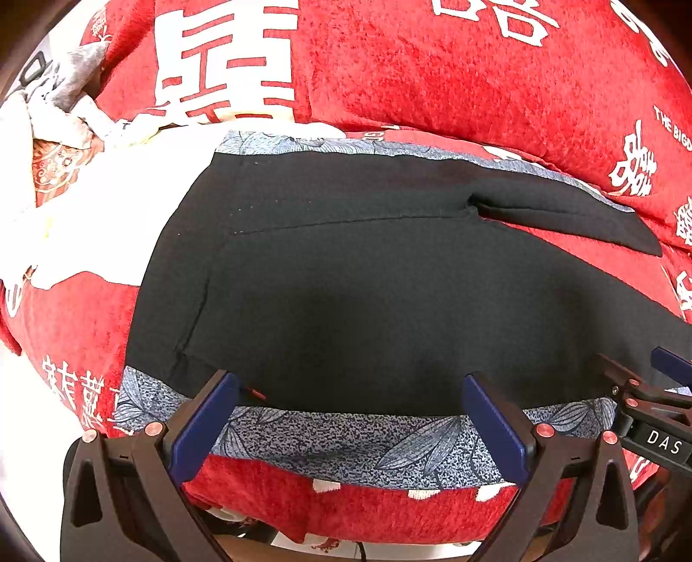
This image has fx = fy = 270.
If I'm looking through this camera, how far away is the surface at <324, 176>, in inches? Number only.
9.7
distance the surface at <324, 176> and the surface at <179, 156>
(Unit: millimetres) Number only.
266
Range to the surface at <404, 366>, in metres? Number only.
0.153
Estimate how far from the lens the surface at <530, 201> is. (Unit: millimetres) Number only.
203
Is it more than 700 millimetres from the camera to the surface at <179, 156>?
No
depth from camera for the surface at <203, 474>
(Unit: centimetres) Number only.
13.7
